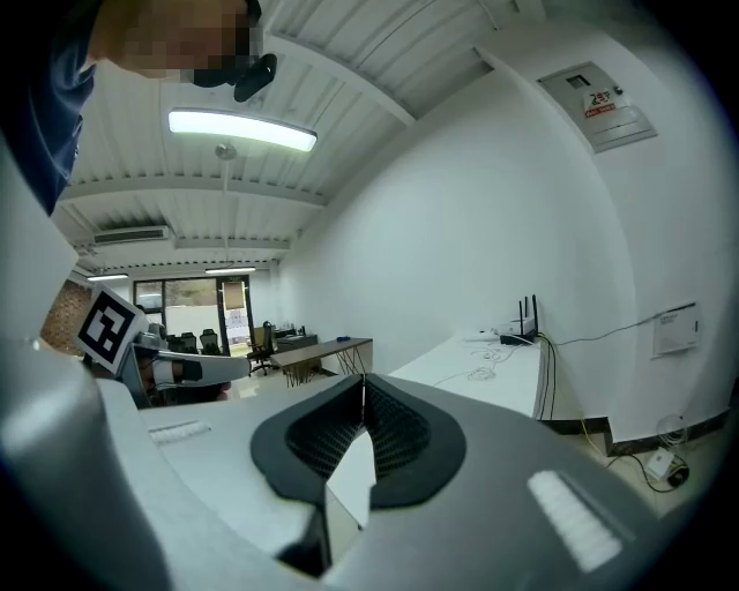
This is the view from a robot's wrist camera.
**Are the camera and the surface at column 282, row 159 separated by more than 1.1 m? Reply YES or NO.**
YES.

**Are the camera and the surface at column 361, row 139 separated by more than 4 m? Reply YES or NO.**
NO.

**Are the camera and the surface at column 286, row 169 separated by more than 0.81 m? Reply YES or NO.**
YES.

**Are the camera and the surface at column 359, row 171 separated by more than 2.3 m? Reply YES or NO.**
NO.

